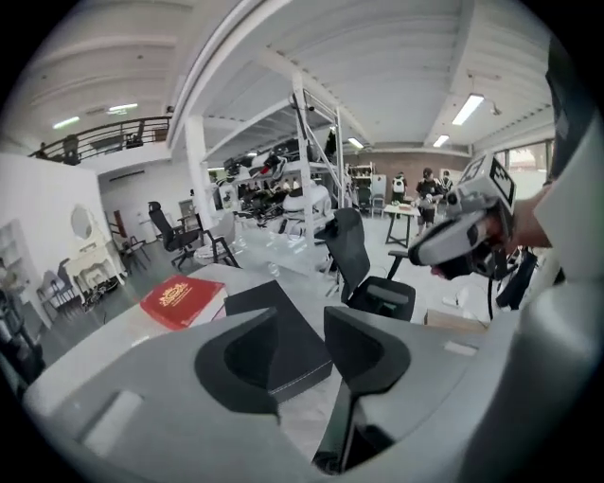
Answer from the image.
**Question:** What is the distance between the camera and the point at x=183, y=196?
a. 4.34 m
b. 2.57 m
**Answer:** a. 4.34 m

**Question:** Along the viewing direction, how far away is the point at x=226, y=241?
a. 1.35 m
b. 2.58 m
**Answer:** a. 1.35 m

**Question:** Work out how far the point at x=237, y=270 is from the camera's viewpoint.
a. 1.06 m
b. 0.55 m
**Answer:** b. 0.55 m

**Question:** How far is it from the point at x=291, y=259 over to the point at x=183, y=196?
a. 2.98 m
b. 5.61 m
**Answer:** b. 5.61 m

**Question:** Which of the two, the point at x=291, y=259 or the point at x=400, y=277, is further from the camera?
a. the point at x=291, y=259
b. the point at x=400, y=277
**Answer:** b. the point at x=400, y=277

